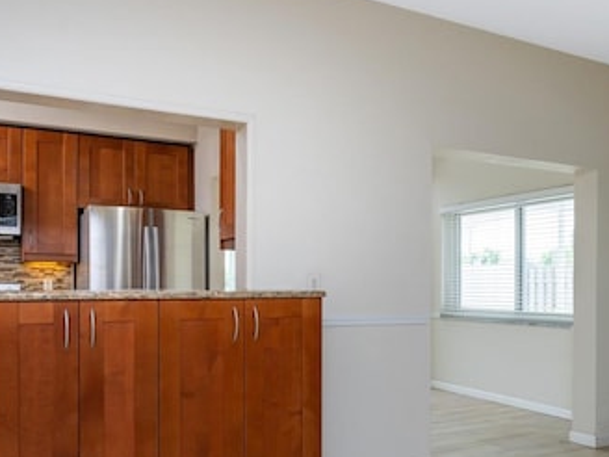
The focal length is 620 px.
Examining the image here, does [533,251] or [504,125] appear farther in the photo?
[533,251]

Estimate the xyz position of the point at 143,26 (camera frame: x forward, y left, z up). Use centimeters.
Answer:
(302, 77, 95)

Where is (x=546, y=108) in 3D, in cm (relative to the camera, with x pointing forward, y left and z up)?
(441, -165, 80)

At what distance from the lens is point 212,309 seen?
263 centimetres

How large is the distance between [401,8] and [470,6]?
0.40 metres

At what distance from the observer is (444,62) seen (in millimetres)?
3957

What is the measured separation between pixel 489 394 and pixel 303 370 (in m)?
4.06

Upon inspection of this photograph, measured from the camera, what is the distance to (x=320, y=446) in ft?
9.34

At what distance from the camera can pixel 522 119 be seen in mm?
4284

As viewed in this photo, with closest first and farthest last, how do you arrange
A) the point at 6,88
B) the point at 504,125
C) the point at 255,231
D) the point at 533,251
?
the point at 6,88 → the point at 255,231 → the point at 504,125 → the point at 533,251

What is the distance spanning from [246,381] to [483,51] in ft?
8.86

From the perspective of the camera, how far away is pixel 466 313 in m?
6.83

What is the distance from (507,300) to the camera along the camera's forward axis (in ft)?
20.7

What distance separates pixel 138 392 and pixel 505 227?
190 inches

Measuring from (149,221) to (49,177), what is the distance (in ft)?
2.71

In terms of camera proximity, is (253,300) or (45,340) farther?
(253,300)

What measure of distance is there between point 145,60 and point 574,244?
3436 millimetres

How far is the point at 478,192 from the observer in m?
6.63

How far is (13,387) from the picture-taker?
7.19 ft

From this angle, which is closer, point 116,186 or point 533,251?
point 116,186

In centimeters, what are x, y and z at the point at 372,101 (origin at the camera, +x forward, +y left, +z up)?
(365, -38, 72)

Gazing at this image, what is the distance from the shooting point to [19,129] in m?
4.70

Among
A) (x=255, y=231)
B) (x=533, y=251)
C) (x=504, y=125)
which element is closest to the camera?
(x=255, y=231)
